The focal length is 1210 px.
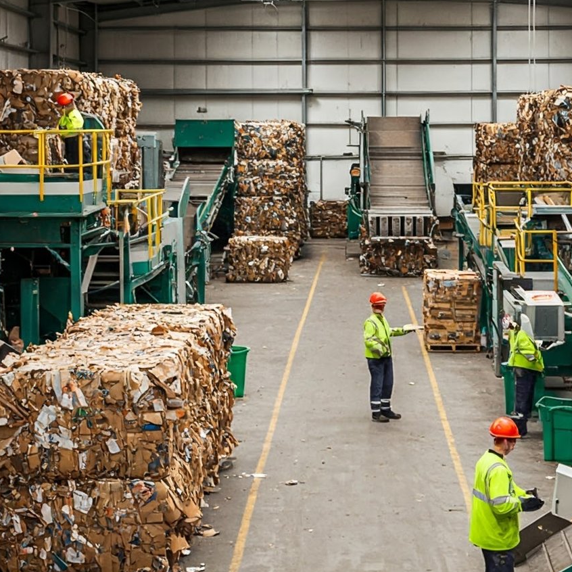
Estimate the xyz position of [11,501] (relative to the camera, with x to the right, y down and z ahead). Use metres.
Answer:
(-2.19, 1.73, 9.92)

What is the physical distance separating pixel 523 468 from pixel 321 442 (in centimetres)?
260

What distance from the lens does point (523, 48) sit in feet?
126

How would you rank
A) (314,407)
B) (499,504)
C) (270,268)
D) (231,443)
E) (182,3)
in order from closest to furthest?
(499,504) < (231,443) < (314,407) < (270,268) < (182,3)

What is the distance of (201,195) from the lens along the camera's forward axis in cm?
3016

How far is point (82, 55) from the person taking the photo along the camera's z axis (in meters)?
38.6

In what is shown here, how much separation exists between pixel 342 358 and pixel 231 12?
70.0ft

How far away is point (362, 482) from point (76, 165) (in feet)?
18.7

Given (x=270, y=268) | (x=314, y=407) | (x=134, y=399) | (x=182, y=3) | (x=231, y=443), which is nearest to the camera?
(x=134, y=399)

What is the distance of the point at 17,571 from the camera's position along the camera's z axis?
1001 centimetres

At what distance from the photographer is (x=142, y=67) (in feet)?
129

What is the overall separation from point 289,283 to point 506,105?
12385 millimetres

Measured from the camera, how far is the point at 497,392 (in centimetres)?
1755

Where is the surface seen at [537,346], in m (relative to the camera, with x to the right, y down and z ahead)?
(3.10, 0.74, 14.75)

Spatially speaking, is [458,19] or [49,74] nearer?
[49,74]

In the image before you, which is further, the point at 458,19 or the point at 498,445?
the point at 458,19

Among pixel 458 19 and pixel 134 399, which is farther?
pixel 458 19

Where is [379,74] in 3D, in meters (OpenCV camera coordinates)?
(3.02, -6.79, 38.92)

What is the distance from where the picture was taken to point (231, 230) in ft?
113

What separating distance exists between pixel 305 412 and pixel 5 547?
6831 millimetres

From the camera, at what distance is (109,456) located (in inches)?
383

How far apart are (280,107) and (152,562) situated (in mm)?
30334

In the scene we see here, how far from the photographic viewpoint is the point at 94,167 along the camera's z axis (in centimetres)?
1618
